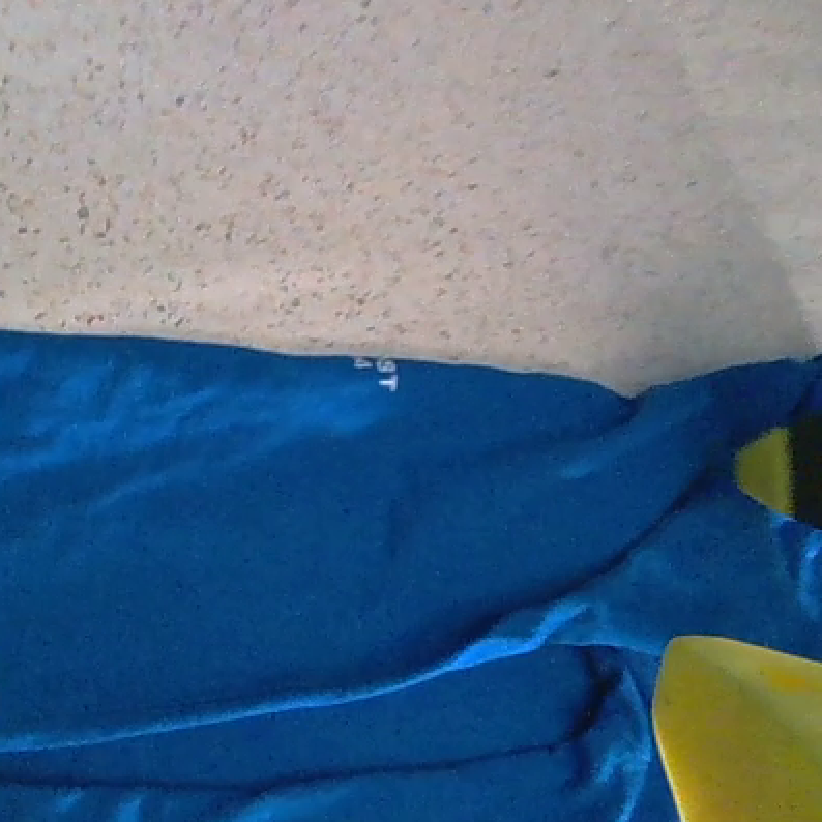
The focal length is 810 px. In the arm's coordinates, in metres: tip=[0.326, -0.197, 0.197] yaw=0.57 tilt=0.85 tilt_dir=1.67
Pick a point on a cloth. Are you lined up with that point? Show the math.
Cloth: pixel (315, 618)
Spot straight below the gripper: (54, 625)
Gap right in the picture ≈ 0.091 m
Gap up in the picture ≈ 0.002 m
Picture right, in the arm's axes = (cos(yaw), sin(yaw)) = (cos(0.57), sin(0.57)) = (0.842, 0.540)
Picture up, in the arm's axes = (-sin(yaw), cos(yaw)) = (-0.540, 0.842)
Move = gap right × picture right + gap up × picture up = 0.091 × (0.842, 0.540) + 0.002 × (-0.540, 0.842) = (0.076, 0.051) m
Goal = tip + move = (0.326, -0.197) + (0.076, 0.051) = (0.402, -0.146) m
Length of the move = √(0.076² + 0.051²) = 0.092 m
Lined up (within 0.02 m)? 0.092 ≥ 0.02, so no
